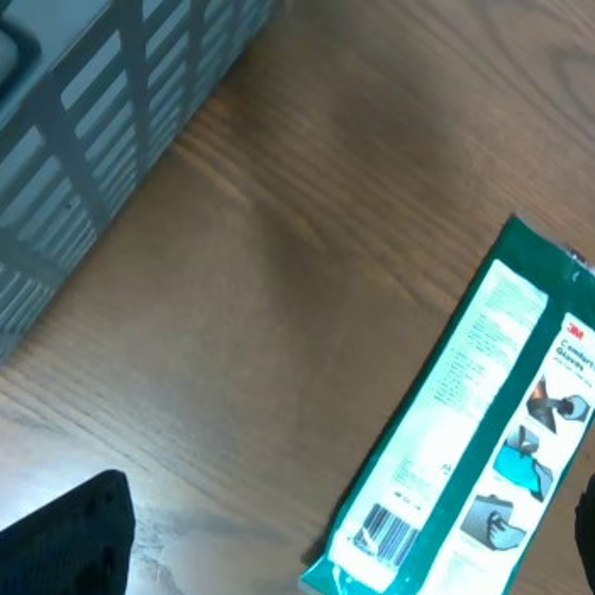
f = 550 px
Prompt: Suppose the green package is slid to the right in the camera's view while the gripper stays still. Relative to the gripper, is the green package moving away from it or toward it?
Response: away from it

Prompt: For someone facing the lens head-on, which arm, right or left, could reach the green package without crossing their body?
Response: left

